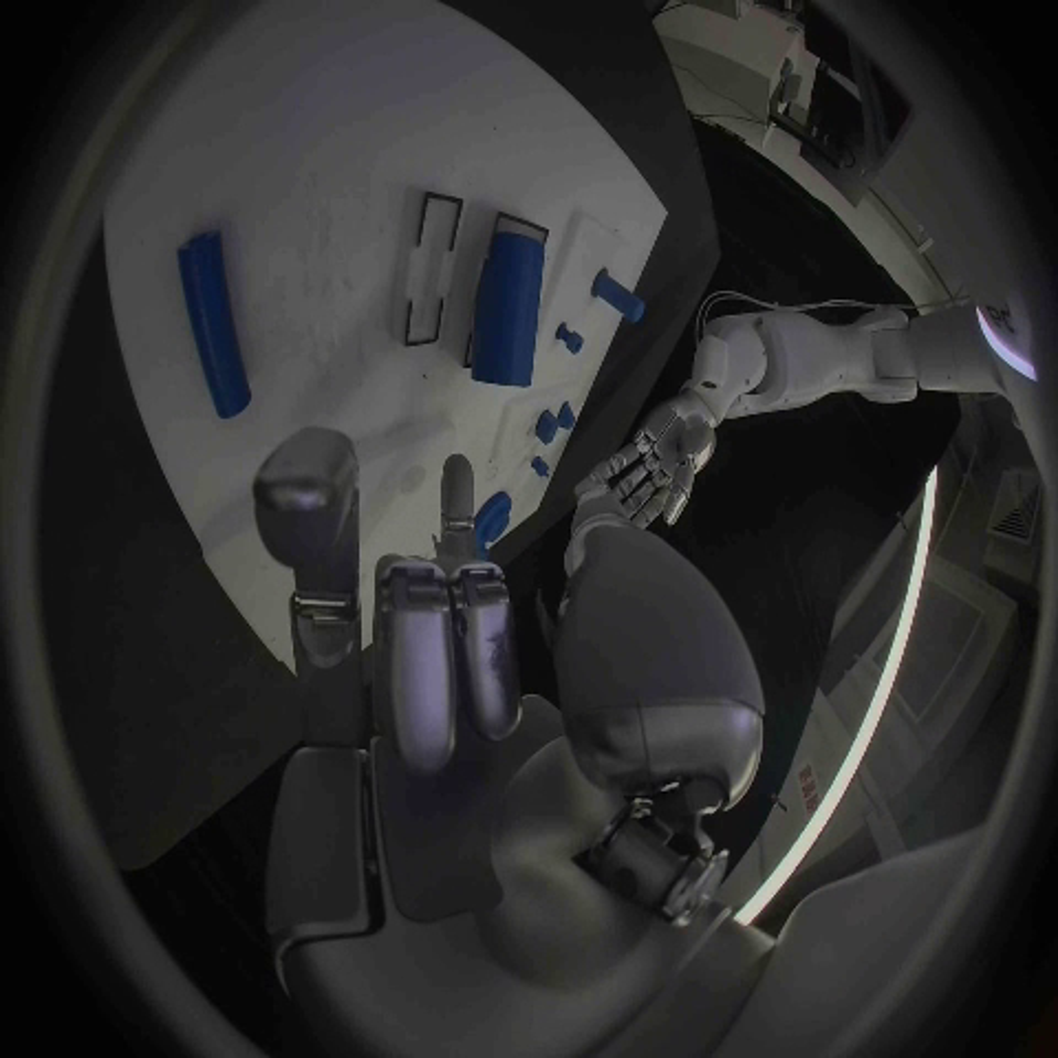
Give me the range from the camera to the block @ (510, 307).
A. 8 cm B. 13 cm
B
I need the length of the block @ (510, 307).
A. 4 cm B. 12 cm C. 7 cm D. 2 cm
C
